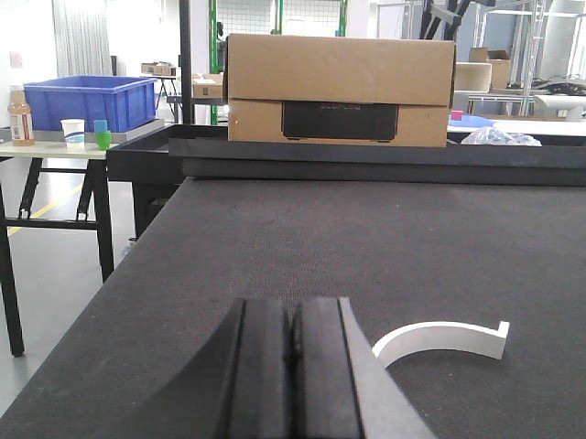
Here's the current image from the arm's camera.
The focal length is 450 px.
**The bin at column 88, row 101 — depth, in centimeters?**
I'd say 138.8cm.

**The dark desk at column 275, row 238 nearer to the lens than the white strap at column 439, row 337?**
no

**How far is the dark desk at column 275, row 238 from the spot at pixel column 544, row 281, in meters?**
0.335m or so.

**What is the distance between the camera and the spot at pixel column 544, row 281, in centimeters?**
53.0cm or so.

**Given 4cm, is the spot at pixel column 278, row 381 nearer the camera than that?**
no

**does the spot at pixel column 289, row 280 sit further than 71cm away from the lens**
no

